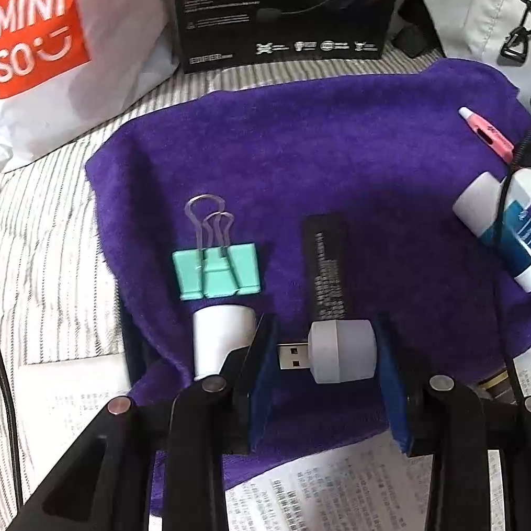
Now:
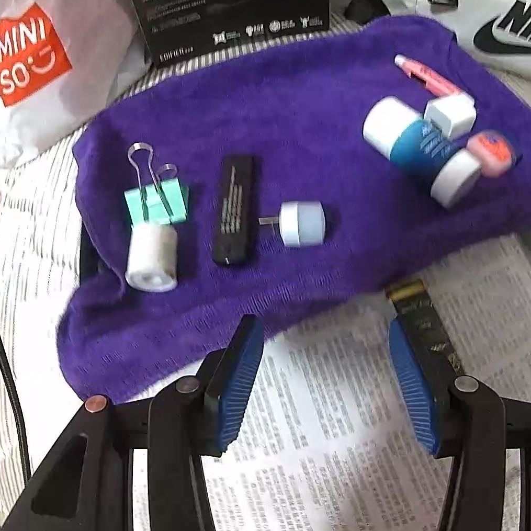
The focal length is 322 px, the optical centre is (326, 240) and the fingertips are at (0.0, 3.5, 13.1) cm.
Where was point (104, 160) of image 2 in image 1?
[136, 198]
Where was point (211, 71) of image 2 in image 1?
[271, 92]
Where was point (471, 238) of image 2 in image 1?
out of view
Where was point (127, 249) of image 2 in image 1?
[191, 340]
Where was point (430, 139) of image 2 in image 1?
[526, 226]
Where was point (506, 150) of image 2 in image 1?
out of view
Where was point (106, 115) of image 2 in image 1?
[132, 131]
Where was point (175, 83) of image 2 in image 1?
[226, 100]
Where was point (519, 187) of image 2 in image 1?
out of view
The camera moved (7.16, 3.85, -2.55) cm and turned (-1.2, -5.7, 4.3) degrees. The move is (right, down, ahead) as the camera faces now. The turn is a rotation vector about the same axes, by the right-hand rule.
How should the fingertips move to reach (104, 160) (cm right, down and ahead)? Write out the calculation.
In image 1: (136, 198)
Lens distortion: too large to triangulate
Depth by eye ≈ 19.2 cm
Right of the camera ≈ -16.4 cm
Down from the camera ≈ -5.9 cm
Offset = (right, down, depth) - fingertips = (-16.4, -5.9, 19.2) - (0.0, 3.5, 13.1) = (-16.4, -9.4, 6.1) cm
If I closed now, would that point be between the fingertips? no
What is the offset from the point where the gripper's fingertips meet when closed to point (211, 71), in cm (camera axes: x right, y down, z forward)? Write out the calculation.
In image 1: (271, 92)
Lens distortion: too large to triangulate
Depth by eye ≈ 22.9 cm
Right of the camera ≈ -9.6 cm
Down from the camera ≈ -14.1 cm
Offset = (right, down, depth) - fingertips = (-9.6, -14.1, 22.9) - (0.0, 3.5, 13.1) = (-9.6, -17.6, 9.8) cm
If I closed now, would that point be between the fingertips? no
